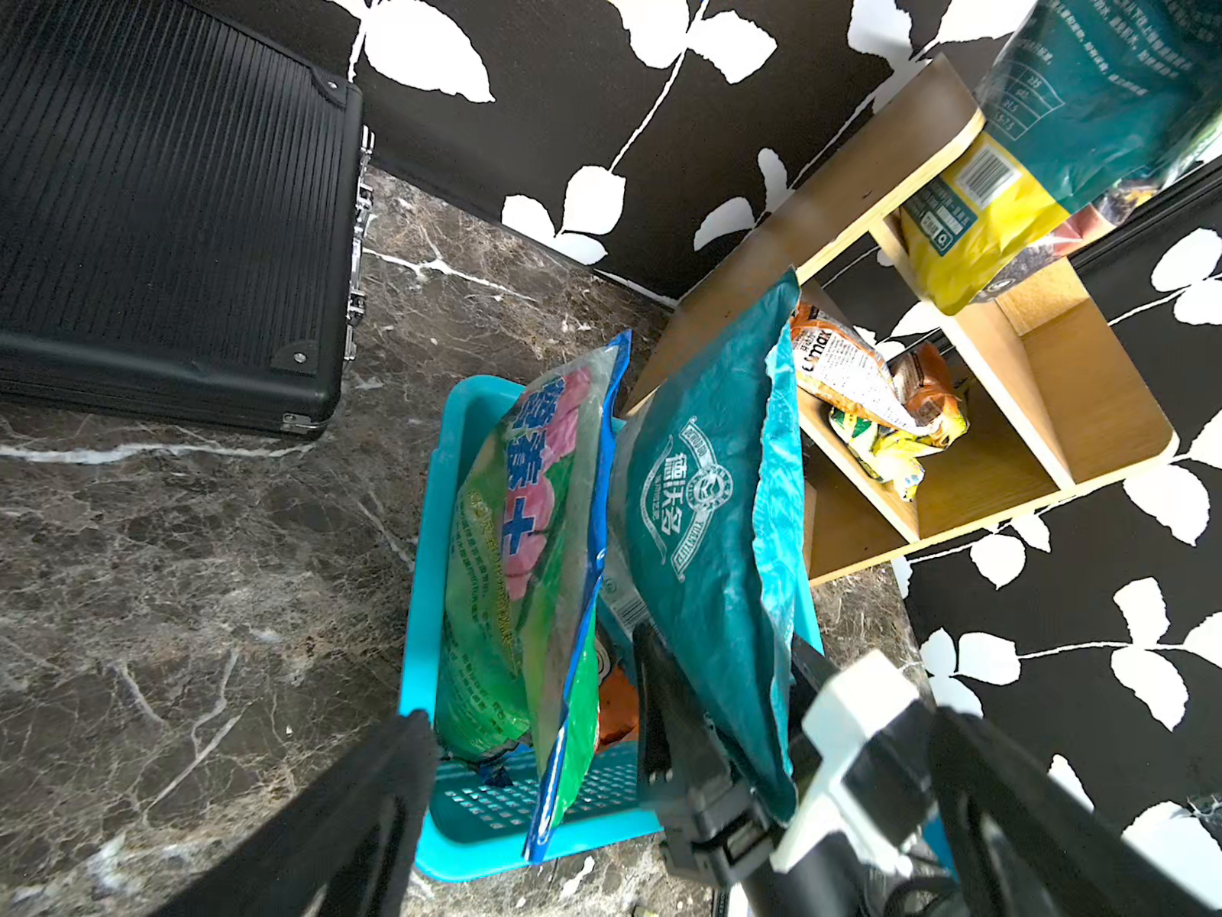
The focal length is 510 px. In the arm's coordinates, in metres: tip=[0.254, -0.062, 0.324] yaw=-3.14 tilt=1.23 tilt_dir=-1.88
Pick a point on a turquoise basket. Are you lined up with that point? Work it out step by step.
Turquoise basket: pixel (476, 823)
Where the gripper would land, going straight down: (324, 817)
Gap right in the picture ≈ 0.054 m
Gap up in the picture ≈ -0.003 m
Picture right, in the arm's axes = (cos(yaw), sin(yaw)) = (cos(-3.14), sin(-3.14)) = (-1.000, -0.002)
Picture up, in the arm's axes = (-sin(yaw), cos(yaw)) = (0.002, -1.000)
Move = gap right × picture right + gap up × picture up = 0.054 × (-1.000, -0.002) + (-0.003) × (0.002, -1.000) = (-0.054, 0.003) m
Goal = tip + move = (0.254, -0.062) + (-0.054, 0.003) = (0.200, -0.059) m
Distance to move = √((-0.054)² + 0.003²) = 0.054 m
Lined up (within 0.02 m)? 0.054 ≥ 0.02, so no
